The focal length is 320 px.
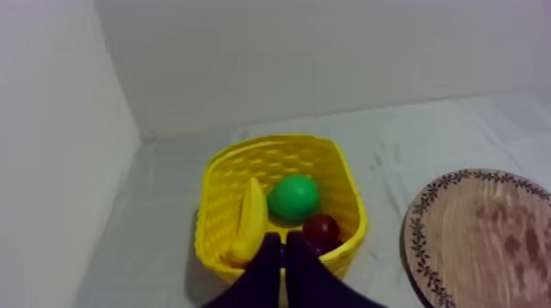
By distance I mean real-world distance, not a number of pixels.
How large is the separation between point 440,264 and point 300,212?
0.671 ft

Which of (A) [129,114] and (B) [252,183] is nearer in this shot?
(B) [252,183]

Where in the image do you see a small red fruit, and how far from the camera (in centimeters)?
[321,230], 38.4 centimeters

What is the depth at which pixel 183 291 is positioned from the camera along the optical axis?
1.237 feet

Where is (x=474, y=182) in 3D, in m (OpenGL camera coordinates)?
(0.329, -0.041, -0.448)

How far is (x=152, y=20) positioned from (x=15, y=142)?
0.38 meters

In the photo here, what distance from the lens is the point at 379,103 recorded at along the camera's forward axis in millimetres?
700

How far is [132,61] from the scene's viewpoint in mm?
616

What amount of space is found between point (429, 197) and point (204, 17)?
0.53 m

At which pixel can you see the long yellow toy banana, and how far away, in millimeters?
(249, 220), 425 millimeters

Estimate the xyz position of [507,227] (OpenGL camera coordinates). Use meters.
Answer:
(0.340, -0.103, -0.365)

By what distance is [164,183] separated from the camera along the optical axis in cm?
57.9

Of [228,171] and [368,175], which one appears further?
[368,175]

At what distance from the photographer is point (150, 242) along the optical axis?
17.97 inches

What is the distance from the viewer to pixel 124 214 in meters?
0.52

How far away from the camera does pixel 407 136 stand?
591mm

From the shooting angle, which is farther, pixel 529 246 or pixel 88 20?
pixel 88 20

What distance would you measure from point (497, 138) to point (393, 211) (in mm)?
326

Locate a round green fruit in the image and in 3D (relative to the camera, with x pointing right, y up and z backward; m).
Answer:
(293, 197), at (0.026, -0.055, -0.432)

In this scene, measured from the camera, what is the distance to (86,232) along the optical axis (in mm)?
444
